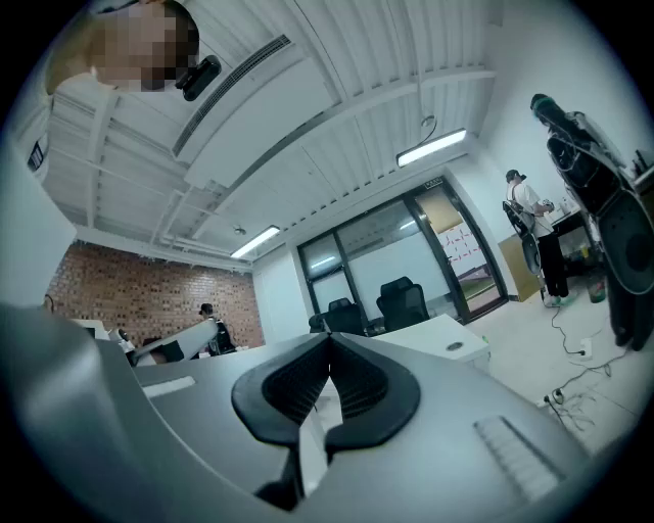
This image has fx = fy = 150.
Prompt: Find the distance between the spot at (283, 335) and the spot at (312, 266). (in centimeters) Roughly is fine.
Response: about 165 centimeters

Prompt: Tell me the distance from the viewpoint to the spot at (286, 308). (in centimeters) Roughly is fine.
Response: about 313 centimeters

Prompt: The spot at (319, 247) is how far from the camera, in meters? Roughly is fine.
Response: about 3.47 meters

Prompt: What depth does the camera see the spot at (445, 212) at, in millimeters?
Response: about 2488 millimeters

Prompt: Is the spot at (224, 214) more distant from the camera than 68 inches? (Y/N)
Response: Y

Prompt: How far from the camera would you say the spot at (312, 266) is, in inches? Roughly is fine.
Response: about 136 inches

